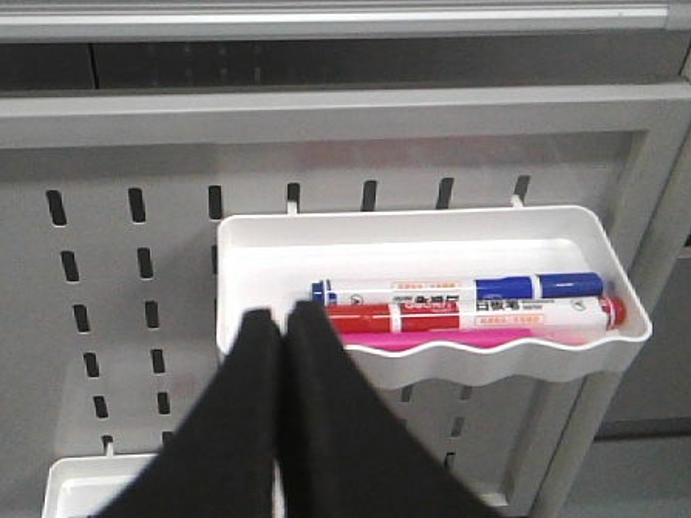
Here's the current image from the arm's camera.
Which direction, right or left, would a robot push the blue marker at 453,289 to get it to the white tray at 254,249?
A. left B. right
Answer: A
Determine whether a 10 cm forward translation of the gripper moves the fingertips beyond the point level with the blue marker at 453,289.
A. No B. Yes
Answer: A
